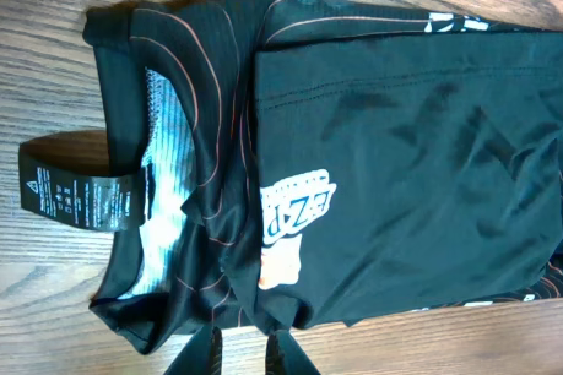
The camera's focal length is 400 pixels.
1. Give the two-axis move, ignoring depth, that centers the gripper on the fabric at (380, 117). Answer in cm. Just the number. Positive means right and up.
[5.9, 3.0]
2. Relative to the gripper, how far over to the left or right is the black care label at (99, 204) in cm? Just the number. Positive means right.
-5.7
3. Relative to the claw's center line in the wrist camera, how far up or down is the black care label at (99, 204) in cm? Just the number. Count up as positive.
0.3
